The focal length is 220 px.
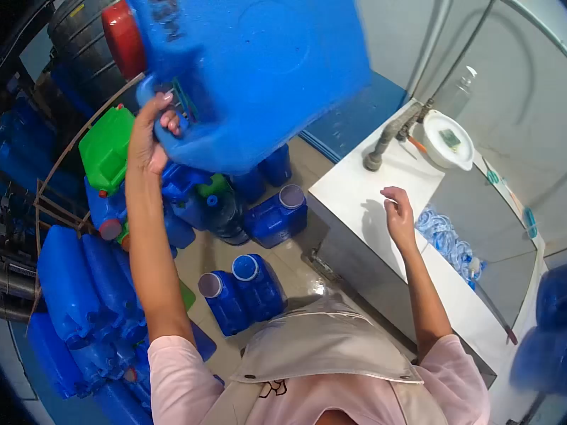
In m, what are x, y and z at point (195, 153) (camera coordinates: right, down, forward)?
(-0.112, -0.075, 0.255)

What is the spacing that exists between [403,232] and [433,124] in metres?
0.432

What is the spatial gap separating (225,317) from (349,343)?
2.522 feet

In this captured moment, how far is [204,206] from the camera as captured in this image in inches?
42.06

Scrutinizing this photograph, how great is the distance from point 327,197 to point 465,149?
19.74 inches

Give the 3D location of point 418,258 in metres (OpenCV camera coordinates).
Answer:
(0.253, 0.088, 0.349)

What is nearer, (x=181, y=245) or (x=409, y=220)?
(x=409, y=220)

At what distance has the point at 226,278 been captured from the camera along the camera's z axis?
0.942 m

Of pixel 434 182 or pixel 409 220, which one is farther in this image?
pixel 434 182

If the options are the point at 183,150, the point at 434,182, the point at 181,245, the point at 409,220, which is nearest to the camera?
the point at 183,150

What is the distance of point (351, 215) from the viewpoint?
1.707 feet

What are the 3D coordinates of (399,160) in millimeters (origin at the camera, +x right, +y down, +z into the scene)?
(346, -158, 576)

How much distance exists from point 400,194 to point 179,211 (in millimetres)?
1065

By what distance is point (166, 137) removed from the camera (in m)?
0.242

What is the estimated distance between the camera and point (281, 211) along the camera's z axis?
3.456ft

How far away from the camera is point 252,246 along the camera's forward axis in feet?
4.589

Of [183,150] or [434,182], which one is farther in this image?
[434,182]

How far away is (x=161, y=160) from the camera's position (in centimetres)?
25.3

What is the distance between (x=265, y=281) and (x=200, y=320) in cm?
62.7

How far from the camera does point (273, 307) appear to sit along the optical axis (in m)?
0.914

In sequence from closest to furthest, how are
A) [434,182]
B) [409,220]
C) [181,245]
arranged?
[409,220], [434,182], [181,245]

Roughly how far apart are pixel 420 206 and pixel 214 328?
4.259 feet

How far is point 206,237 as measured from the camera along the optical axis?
1.383 meters
